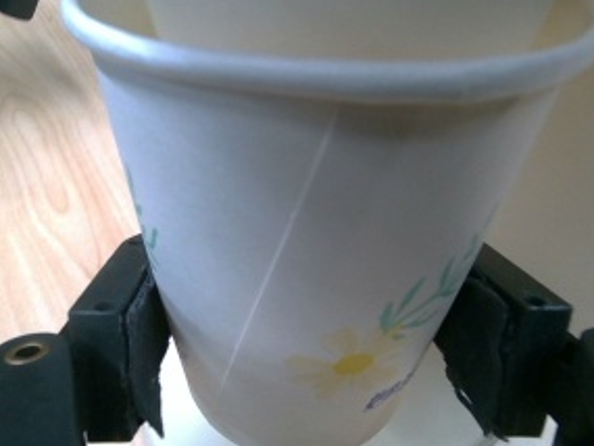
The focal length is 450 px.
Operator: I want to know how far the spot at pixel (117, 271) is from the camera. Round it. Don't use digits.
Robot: Eight centimetres
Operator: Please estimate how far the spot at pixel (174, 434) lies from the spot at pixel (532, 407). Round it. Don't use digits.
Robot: Ten centimetres
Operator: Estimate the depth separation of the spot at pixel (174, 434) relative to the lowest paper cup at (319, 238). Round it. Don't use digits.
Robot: Eight centimetres
